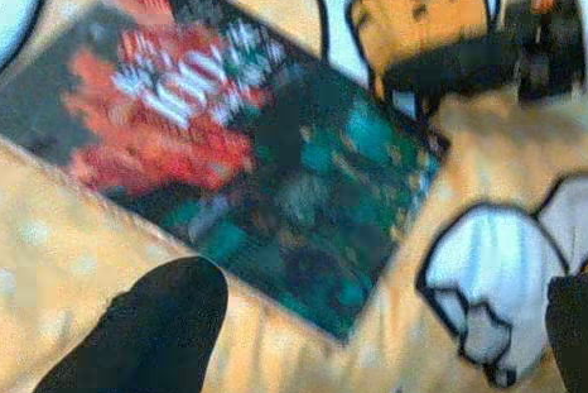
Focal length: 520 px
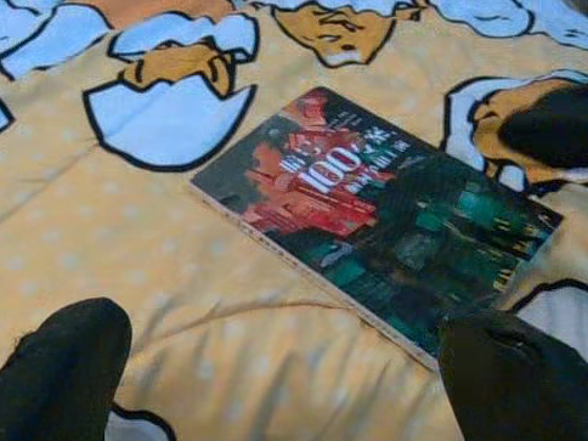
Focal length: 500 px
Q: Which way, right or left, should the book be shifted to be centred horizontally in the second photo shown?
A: Left
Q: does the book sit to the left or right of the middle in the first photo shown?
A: Left
